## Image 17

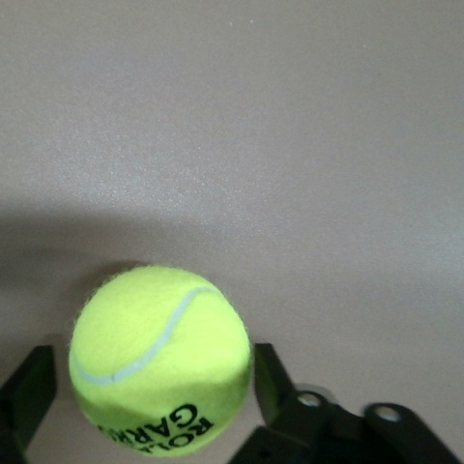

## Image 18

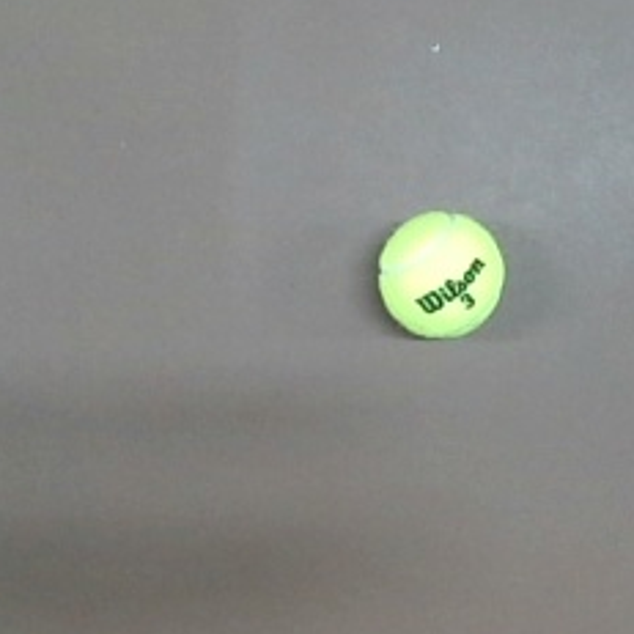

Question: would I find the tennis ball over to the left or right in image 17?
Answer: Left.

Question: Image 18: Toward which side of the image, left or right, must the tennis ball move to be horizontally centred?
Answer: Left.

